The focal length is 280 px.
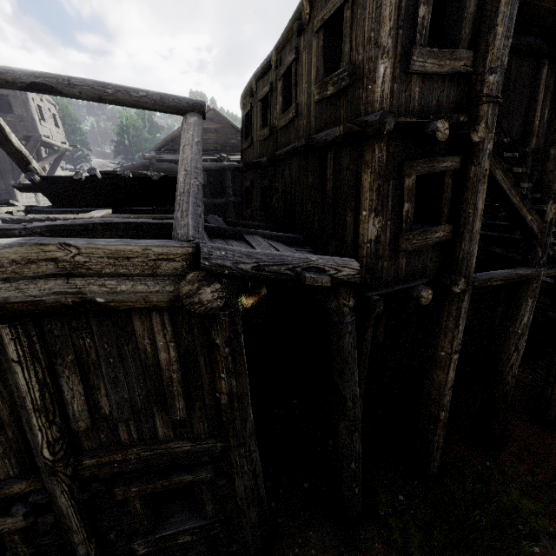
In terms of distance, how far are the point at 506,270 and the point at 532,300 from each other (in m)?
1.27

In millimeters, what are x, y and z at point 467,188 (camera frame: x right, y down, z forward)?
(3542, -1662, 5188)

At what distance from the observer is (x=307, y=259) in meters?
4.06

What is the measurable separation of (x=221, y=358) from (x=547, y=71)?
459 inches

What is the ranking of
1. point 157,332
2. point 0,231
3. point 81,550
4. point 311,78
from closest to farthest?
point 157,332 → point 81,550 → point 0,231 → point 311,78

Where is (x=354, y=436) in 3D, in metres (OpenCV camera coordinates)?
(1.41, 2.92, 5.11)

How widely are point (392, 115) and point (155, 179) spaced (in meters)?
7.76

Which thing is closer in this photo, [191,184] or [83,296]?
[83,296]

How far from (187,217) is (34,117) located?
20.3 m

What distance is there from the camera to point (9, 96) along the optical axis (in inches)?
634

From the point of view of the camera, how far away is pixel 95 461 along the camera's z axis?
3.87 metres

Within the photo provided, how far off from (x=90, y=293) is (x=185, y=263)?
1125mm

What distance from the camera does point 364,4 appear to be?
4.20 m

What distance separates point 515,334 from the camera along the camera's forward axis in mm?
6836

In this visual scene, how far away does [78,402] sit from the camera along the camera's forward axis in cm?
357

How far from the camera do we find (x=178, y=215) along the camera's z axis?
165 inches

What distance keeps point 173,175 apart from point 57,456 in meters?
8.49

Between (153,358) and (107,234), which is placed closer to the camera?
(153,358)

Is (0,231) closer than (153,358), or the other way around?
(153,358)

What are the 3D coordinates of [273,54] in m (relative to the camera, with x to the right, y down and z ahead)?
(-0.13, -6.22, 7.73)

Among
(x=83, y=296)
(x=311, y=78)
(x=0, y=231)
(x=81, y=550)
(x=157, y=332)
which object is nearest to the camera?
(x=83, y=296)

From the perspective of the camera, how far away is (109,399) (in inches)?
148

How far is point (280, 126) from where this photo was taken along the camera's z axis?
7770mm
